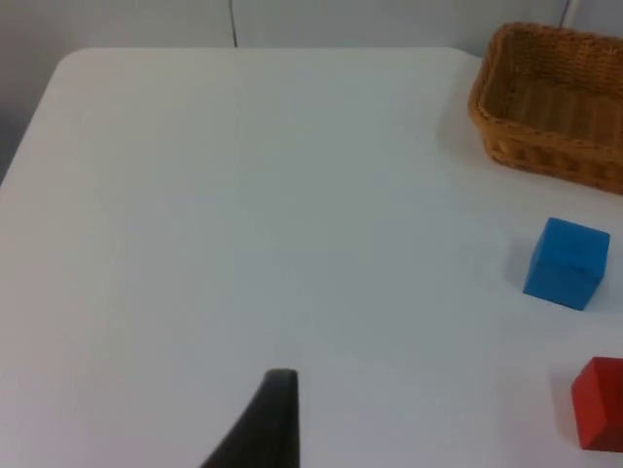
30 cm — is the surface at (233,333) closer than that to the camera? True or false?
False
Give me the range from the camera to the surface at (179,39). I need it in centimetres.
72.3
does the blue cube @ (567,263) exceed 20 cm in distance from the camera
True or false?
True
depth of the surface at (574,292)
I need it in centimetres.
47.9
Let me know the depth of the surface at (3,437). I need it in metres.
0.429
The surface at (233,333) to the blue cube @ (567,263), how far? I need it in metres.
0.267
